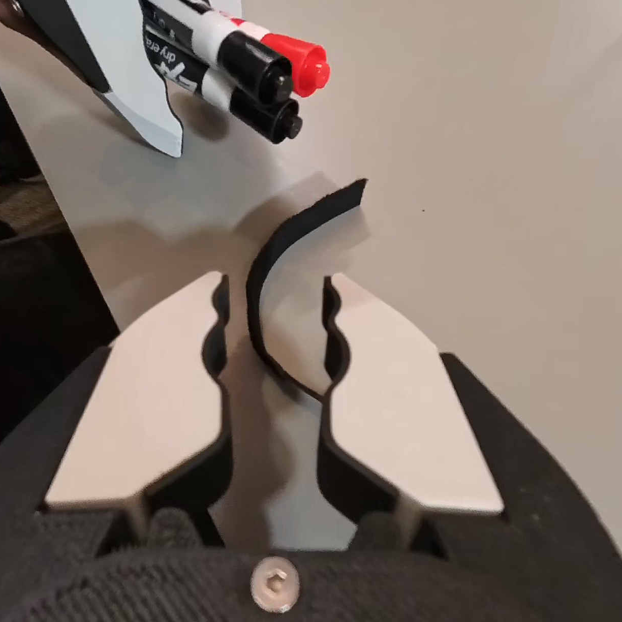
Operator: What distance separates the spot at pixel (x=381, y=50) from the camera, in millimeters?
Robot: around 239 millimeters
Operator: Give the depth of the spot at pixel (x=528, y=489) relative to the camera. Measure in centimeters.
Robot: around 7.0 centimeters
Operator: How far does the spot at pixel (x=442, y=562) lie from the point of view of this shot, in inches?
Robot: around 2.2 inches
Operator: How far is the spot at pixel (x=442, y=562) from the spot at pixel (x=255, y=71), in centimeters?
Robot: around 14.6 centimeters
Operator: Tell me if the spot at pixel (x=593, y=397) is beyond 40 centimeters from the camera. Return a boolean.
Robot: false
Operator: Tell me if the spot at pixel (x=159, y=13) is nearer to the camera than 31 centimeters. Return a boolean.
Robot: true
